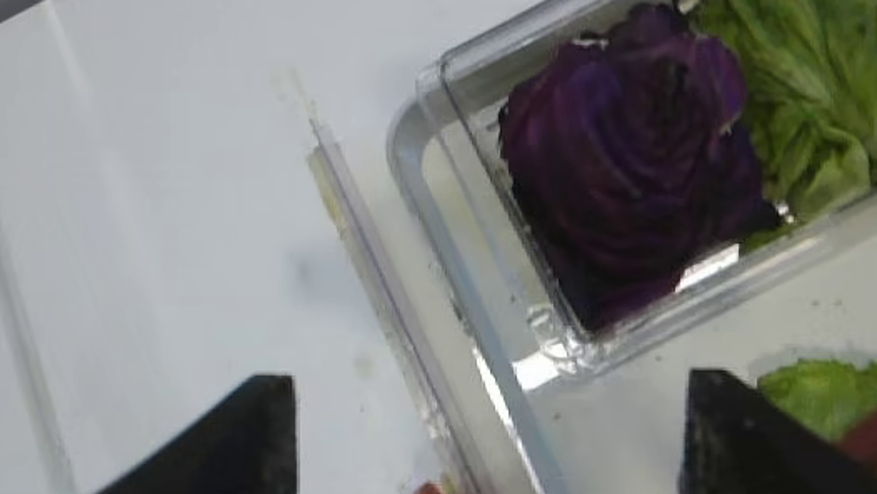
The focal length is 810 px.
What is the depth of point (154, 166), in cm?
40.6
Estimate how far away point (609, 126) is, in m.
0.33
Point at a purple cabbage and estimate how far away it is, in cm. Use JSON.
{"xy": [627, 152], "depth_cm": 32.7}
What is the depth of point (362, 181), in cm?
38.5
